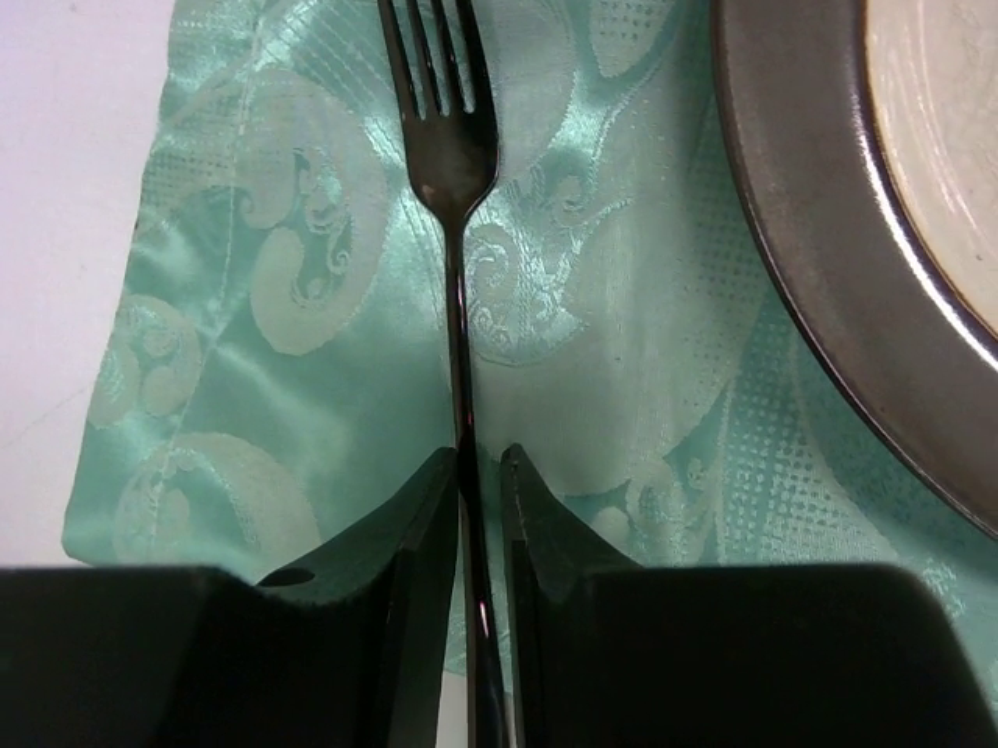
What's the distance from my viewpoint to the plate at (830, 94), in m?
~0.102 m

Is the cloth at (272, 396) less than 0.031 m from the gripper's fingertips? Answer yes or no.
no

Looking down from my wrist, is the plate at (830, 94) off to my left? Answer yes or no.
no

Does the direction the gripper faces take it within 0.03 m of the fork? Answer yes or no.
no

